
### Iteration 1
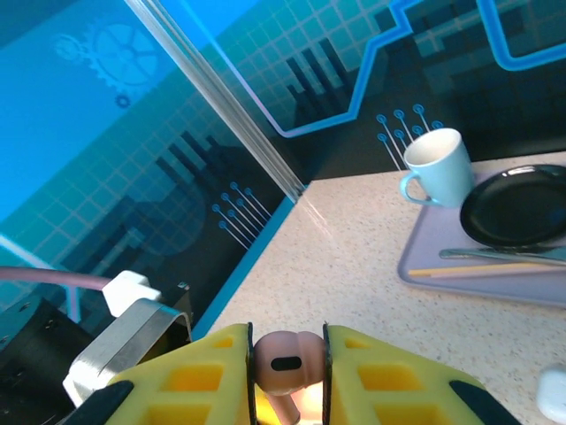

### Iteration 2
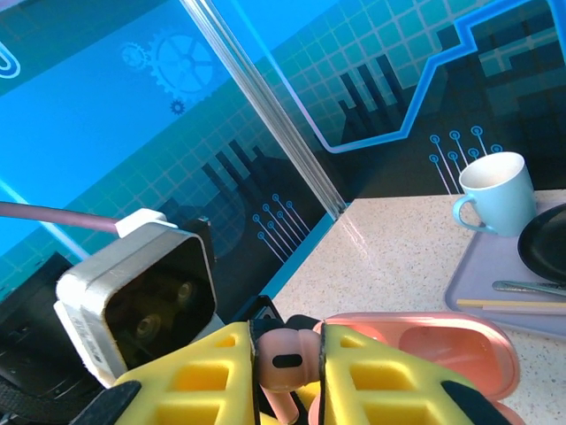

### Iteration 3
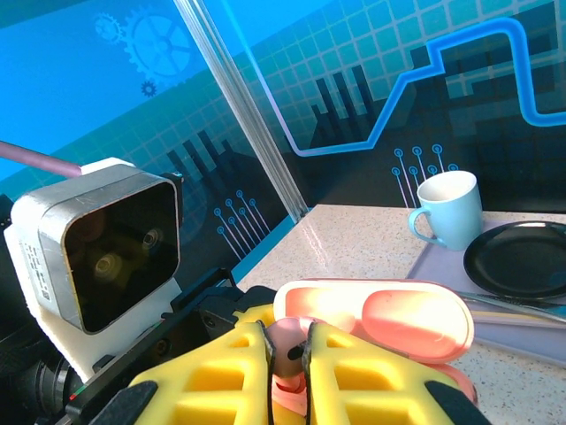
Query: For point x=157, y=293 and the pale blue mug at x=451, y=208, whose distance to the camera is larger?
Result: the pale blue mug at x=451, y=208
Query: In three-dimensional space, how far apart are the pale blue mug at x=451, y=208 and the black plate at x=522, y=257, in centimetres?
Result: 11.0 centimeters
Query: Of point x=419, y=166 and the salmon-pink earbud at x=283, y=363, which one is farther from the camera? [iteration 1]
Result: point x=419, y=166
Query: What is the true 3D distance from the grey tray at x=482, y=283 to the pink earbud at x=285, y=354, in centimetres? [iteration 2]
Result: 47.9 centimeters
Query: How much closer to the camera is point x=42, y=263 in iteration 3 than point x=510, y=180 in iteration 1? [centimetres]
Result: 39.6 centimeters
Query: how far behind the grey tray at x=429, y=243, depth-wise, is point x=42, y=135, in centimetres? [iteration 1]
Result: 8.4 centimeters
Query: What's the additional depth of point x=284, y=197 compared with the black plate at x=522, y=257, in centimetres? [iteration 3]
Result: 46.0 centimeters
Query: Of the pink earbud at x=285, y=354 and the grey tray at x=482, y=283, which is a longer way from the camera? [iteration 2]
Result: the grey tray
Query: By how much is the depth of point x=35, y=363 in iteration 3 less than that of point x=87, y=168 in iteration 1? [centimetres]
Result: 48.8 centimeters
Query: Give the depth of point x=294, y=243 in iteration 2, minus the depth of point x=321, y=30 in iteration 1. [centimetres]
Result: 31.7 centimeters
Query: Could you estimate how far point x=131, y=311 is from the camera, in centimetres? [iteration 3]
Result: 13.7 centimeters
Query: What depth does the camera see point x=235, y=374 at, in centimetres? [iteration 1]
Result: 6.5 centimeters
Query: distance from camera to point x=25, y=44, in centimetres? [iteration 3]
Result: 56.9 centimeters
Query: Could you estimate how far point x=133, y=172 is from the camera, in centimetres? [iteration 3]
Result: 11.4 centimeters
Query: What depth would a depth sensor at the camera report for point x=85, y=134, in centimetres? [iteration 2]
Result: 62.8 centimeters
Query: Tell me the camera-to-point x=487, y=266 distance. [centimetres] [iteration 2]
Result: 48.8 centimeters
